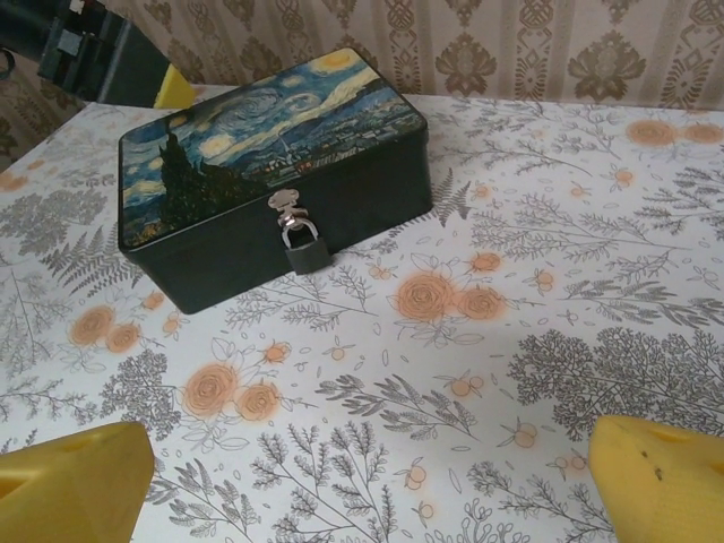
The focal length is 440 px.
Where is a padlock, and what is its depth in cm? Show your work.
Location: (310, 257)
Edge pixels: (286, 253), (322, 237)
Size in the image = √((322 - 286)² + (253 - 237)²) = 39 px
Real size ≈ 3.1 cm
Distance from the camera = focal length × real size / size in the image = 440 × 3.1 / 39 = 35.0 cm
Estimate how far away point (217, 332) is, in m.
0.355
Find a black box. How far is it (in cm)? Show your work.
Location: (322, 129)
Edge pixels: (118, 240), (420, 114)
Size in the image = √((420 - 118)² + (240 - 114)²) = 327 px
Real size ≈ 24.1 cm
Distance from the camera = focal length × real size / size in the image = 440 × 24.1 / 327 = 32.4 cm
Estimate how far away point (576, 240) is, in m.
0.342
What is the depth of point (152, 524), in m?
0.271
